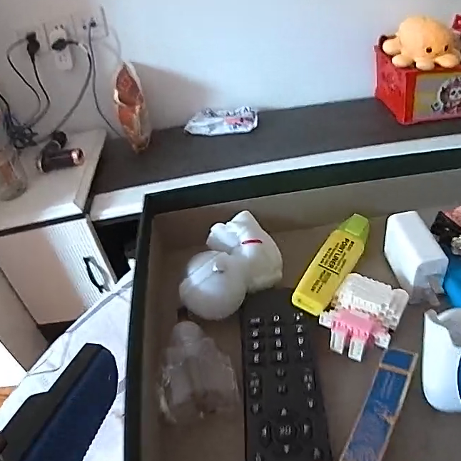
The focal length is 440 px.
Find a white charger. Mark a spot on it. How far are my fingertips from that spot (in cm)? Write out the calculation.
Where the fingertips would meet: at (283, 338), depth ≈ 13.1 cm
White charger: at (414, 257), depth ≈ 26.4 cm
Ahead = object depth − fingertip depth = 26.4 − 13.1 = 13.3 cm
Right of the fingertips ≈ 8.1 cm
Down from the fingertips ≈ -1.4 cm
Distance = √(ahead² + right² + down²) = √(13.3² + 8.1² + (-1.4)²) = 15.6 cm
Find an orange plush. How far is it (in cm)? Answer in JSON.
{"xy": [422, 41], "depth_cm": 100.6}
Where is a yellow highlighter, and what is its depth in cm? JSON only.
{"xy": [343, 247], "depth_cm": 29.8}
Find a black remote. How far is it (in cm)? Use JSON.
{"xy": [287, 438], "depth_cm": 20.3}
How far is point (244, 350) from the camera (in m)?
0.247
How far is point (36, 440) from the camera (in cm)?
6.8
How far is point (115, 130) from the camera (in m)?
1.194
